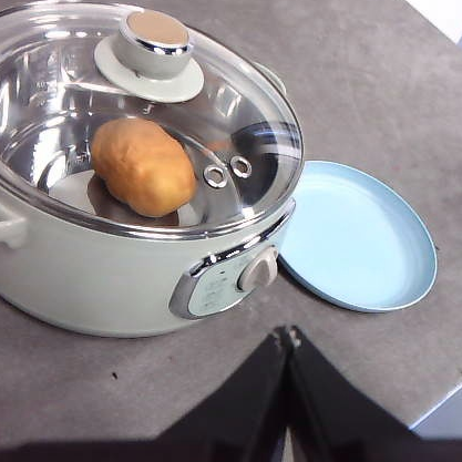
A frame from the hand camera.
Which edge of the image, left or right, should be trimmed inward to remove the lid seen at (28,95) while keeping the potato?
left
If you removed whichever of the potato or the knob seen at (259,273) is further left in the image, which would remain?
the knob
Suppose the right arm holds the potato and the left arm holds the knob, each across its width. Which arm has its fingers farther apart, left arm or right arm?
right arm
For the slowest grab of the lid, should the gripper parked at the left or right edge of the picture be used?
right
If you pan a magnifier downward starting at the photo's top edge, which of the knob or the potato does it pass over first?
the potato
Is it a mistake to try to cover the knob with a cloth cut exactly to the outline of the potato?
no
